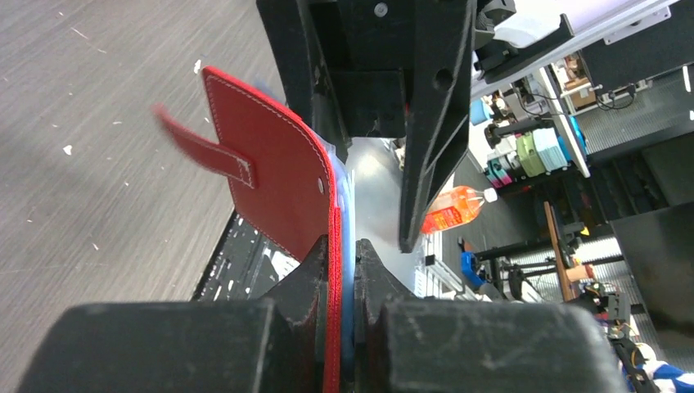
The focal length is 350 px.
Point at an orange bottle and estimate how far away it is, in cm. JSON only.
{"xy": [456, 206], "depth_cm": 83.3}
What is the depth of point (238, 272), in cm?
47.4
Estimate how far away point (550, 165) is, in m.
4.45
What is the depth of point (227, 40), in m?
0.60
